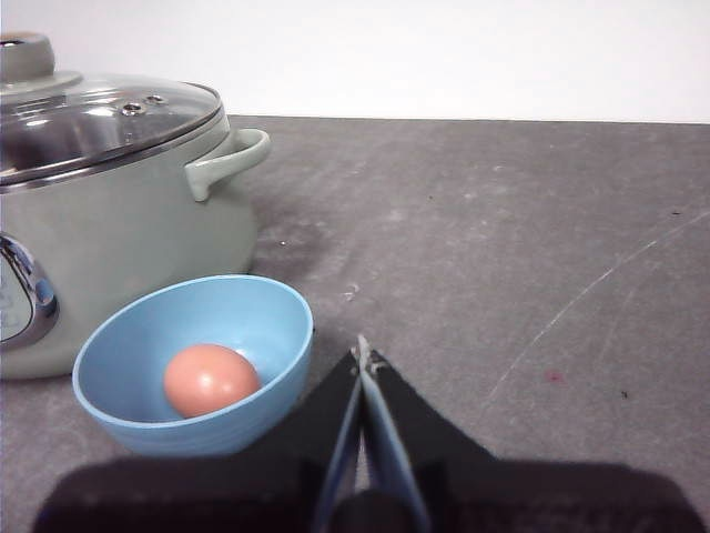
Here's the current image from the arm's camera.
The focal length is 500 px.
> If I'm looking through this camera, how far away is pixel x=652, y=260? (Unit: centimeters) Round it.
~40 centimeters
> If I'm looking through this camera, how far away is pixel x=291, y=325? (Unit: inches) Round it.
~12 inches
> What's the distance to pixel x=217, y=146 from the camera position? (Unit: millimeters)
~329 millimeters
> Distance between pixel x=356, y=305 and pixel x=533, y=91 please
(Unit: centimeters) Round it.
~52 centimeters
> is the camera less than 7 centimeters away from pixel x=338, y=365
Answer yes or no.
No
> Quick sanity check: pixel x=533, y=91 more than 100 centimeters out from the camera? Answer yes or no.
No
